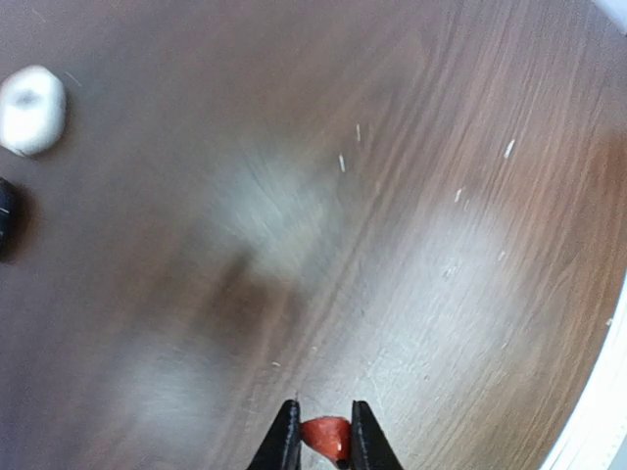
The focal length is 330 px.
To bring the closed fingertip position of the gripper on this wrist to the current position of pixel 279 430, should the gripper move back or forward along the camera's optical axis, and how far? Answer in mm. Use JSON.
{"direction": "back", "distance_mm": 19}

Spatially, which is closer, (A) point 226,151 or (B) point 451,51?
(A) point 226,151

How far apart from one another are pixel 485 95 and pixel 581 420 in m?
0.288

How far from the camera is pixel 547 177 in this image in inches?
8.16

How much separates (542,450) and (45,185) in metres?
0.415

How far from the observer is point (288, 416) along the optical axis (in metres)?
0.080

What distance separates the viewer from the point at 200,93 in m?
0.174

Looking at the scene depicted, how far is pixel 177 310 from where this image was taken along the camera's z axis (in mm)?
165

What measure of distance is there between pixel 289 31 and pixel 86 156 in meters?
0.151

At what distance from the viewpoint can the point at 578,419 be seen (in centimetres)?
20.2

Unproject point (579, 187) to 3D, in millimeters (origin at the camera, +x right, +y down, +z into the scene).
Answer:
(213, -48, 213)

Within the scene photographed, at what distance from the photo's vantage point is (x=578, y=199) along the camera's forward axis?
0.696 ft

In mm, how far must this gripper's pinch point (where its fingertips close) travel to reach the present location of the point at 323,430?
6

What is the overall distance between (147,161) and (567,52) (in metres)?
0.378

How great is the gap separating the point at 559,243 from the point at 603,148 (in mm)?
126

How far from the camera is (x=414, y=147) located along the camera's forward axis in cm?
19.1

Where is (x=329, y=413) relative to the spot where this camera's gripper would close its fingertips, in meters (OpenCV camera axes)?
(0.003, 0.044, 0.081)

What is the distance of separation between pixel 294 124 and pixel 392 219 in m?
0.078

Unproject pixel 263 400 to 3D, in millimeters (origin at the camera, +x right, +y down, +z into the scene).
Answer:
(-33, 87, 169)

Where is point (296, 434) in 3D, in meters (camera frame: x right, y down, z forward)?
(-0.007, 0.050, 0.078)

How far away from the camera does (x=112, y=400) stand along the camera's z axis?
0.508ft

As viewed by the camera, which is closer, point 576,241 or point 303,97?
point 303,97

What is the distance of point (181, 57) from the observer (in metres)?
0.173

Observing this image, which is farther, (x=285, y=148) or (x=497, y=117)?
(x=497, y=117)

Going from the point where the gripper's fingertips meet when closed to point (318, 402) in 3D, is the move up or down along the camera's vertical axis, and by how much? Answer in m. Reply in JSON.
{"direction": "down", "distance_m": 0.036}
